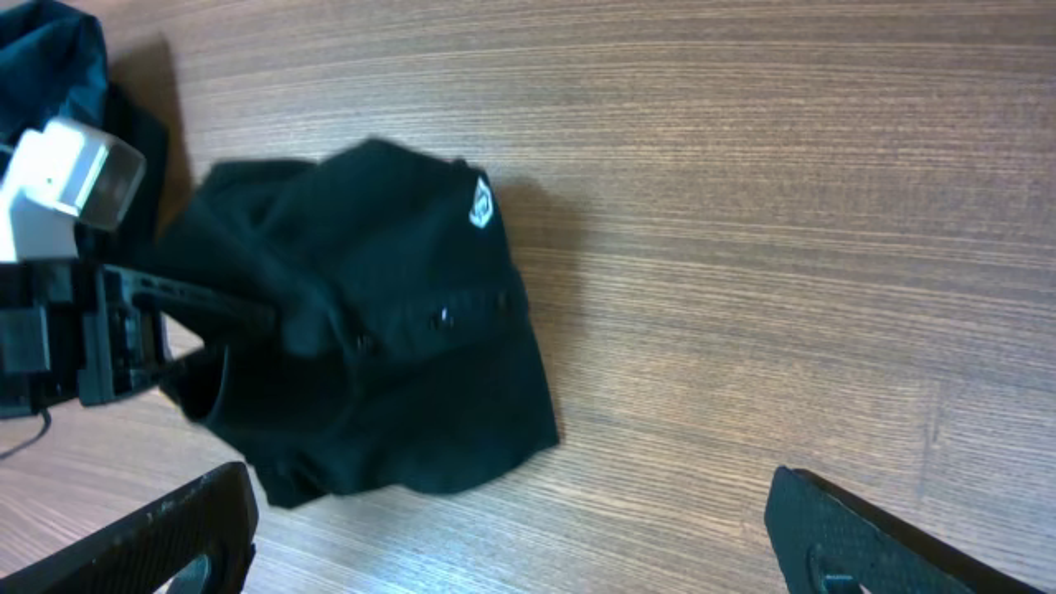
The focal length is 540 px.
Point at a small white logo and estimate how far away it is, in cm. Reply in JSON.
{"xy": [482, 212], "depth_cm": 26.5}
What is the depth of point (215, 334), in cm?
27.1
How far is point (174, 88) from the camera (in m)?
0.48
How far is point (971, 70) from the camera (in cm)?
26.4
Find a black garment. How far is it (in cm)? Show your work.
Pixel: (390, 395)
Opposite edges: (321, 163), (372, 488)
Span in pixels = √((372 - 321)² + (488 - 163)²) = 329 px
Actual span ≈ 18.3 cm
Distance = focal length × actual span / span in pixels = 540 × 18.3 / 329 = 30.0 cm
